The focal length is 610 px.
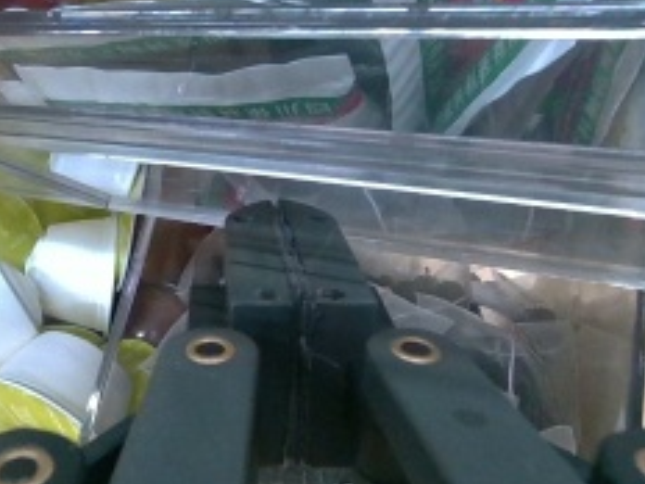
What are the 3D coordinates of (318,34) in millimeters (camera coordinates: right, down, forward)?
(-1, -26, 76)

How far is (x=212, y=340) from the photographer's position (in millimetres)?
72

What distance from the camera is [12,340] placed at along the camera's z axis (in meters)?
0.19

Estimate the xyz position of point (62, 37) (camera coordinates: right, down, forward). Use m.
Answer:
(-0.039, -0.031, 0.084)

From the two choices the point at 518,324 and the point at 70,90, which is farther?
the point at 518,324

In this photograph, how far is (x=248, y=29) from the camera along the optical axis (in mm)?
76

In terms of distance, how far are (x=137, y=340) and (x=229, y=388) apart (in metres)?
0.16

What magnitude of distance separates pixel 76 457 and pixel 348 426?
1.49 inches

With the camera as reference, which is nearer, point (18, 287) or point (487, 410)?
point (487, 410)

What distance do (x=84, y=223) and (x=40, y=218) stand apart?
20 millimetres

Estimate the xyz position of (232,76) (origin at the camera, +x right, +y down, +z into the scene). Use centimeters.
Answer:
(-1.1, -2.1, 7.5)

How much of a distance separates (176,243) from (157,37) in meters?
0.14

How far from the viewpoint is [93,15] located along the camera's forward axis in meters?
0.08

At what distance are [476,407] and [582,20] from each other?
0.137 ft

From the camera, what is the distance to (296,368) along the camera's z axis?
8.2 cm

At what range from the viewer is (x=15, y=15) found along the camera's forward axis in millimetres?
84

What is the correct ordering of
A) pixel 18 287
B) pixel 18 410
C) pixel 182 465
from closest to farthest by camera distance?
pixel 182 465, pixel 18 410, pixel 18 287

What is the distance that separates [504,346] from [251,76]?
14.8cm

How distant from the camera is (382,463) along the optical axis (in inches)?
2.86

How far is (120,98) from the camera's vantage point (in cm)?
8.3

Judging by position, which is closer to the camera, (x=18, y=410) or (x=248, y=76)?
(x=248, y=76)

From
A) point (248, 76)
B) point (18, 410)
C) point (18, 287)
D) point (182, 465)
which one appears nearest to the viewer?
point (182, 465)

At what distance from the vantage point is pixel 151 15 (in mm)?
80
